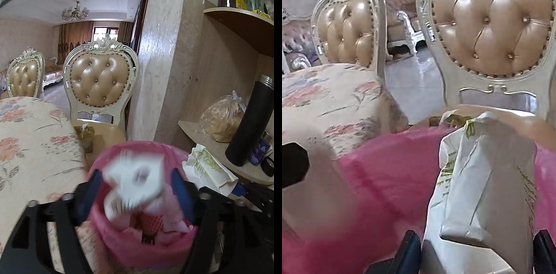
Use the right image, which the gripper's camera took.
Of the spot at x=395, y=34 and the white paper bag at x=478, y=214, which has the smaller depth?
white paper bag at x=478, y=214
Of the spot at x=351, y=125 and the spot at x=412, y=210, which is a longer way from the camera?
spot at x=351, y=125
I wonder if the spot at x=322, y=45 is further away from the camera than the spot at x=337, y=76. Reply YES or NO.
YES
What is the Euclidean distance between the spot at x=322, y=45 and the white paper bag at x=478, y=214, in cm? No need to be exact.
159
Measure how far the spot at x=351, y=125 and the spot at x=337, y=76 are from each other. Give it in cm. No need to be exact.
35
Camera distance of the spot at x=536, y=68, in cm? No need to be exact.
82
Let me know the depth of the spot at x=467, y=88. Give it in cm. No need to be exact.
101
